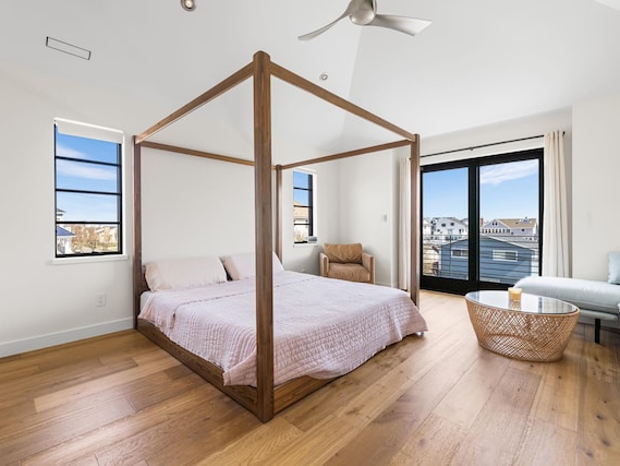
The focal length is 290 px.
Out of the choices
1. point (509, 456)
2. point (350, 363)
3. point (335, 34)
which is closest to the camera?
point (509, 456)

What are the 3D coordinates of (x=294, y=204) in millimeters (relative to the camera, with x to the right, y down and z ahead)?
(-260, -482, 4954)

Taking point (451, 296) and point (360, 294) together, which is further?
point (451, 296)

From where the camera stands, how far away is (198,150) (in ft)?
11.7

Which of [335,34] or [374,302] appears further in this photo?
[335,34]

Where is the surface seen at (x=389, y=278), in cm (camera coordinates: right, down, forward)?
(136, 78, 497)

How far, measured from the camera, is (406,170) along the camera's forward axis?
482cm

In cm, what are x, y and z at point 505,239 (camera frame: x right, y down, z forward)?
(279, 9, 415)

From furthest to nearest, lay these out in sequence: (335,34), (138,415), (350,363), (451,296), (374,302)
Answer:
(451,296)
(335,34)
(374,302)
(350,363)
(138,415)

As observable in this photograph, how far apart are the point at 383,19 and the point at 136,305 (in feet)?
11.4

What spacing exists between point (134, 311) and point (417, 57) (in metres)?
4.18

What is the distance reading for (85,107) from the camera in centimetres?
276

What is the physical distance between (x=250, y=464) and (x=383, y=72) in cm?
396

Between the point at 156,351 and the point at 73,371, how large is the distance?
0.57 metres

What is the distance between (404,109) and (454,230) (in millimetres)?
2039

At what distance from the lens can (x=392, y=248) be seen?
16.3 ft

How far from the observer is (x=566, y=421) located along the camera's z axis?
1.59 meters

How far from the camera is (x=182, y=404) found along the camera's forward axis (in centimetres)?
180

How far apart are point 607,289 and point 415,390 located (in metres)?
2.23

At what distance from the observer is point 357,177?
211 inches

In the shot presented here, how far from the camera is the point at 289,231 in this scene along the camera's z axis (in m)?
4.72

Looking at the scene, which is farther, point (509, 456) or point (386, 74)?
point (386, 74)

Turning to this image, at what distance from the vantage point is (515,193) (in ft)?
13.3
